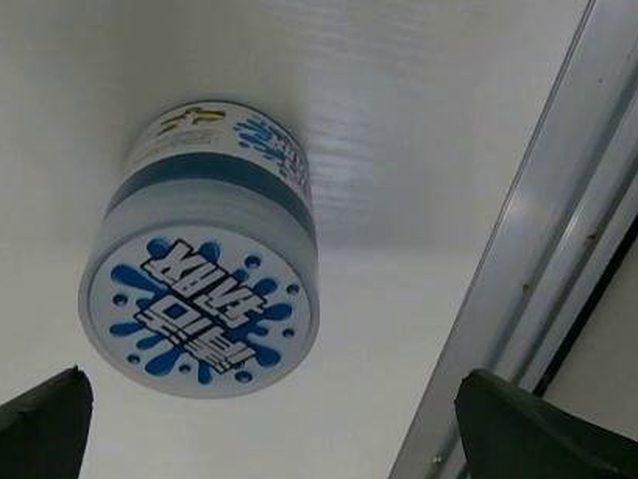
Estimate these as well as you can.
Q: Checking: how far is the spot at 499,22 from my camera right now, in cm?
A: The camera sees the spot at 499,22 at a depth of 19.3 centimeters.
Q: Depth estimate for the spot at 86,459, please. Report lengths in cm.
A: The distance between the lens and the spot at 86,459 is 29.8 centimeters.
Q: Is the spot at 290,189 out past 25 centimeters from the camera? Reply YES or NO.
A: NO.
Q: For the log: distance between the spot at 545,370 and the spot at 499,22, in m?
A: The spot at 499,22 lies at a distance from the spot at 545,370 of about 0.213 meters.
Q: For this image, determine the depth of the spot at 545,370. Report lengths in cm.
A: The depth of the spot at 545,370 is 33.9 centimeters.
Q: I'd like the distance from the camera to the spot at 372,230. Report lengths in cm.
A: In camera coordinates, the spot at 372,230 has a depth of 23.1 centimeters.
